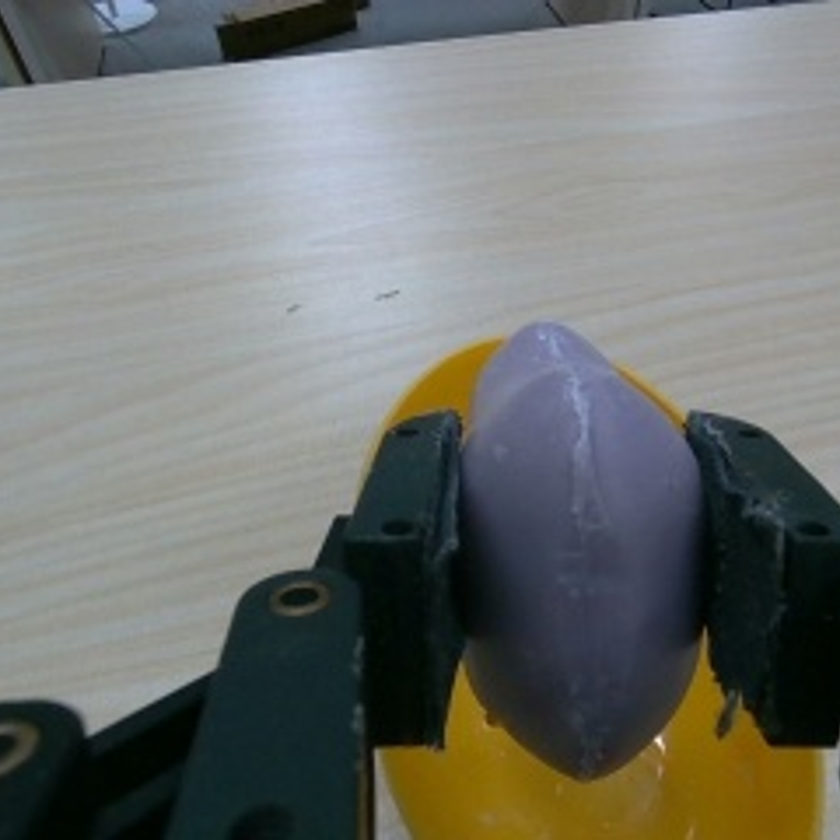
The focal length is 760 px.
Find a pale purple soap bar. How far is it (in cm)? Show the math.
Position in the image: (579, 488)
Edge pixels: (467, 551), (698, 551)
Size in the image = 698 − 467 = 231 px
Actual size ≈ 2.6 cm
Distance = focal length × actual size / size in the image = 760 × 2.6 / 231 = 8.6 cm
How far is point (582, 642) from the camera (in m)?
0.078
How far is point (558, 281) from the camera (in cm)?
27.9
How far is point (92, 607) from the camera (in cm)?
18.9
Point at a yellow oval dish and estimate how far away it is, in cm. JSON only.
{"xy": [705, 789], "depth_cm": 16.1}
